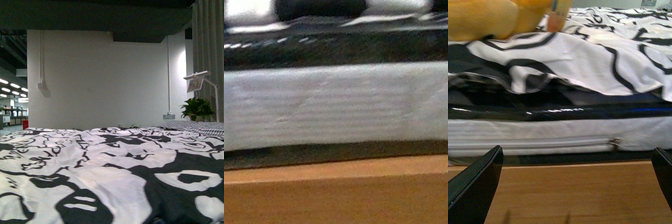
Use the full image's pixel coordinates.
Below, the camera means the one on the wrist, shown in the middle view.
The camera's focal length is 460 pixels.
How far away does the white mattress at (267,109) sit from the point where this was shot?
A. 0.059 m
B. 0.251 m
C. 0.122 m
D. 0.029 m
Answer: B
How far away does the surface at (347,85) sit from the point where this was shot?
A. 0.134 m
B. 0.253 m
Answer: B
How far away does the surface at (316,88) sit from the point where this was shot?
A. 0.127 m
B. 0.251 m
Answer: B
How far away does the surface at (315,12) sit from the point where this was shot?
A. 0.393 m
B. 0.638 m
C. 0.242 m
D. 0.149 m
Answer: C
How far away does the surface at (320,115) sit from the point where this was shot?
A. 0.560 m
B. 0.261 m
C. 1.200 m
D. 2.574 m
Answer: B
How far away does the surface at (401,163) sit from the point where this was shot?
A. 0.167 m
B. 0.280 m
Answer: B
